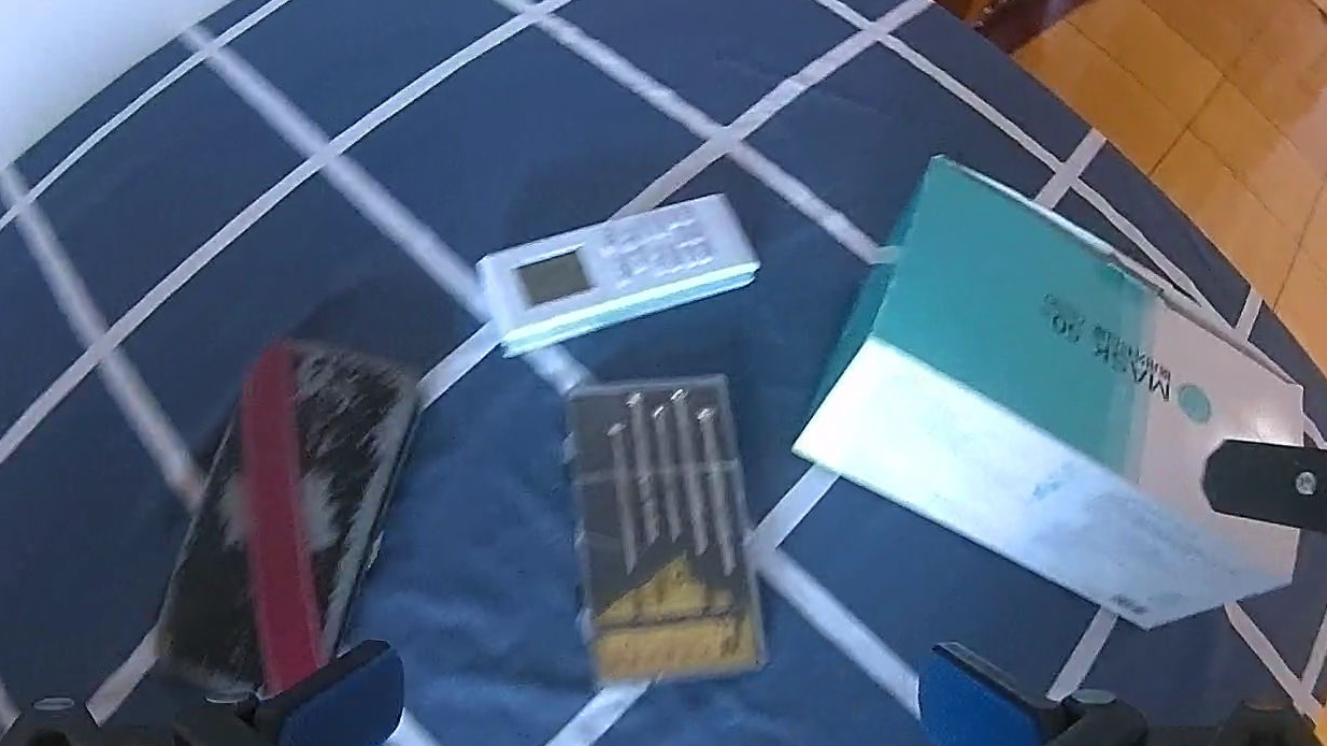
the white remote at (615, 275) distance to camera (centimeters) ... 34.1
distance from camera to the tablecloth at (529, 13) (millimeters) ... 428
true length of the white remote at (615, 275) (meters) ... 0.121
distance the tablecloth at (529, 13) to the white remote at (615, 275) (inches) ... 8.6
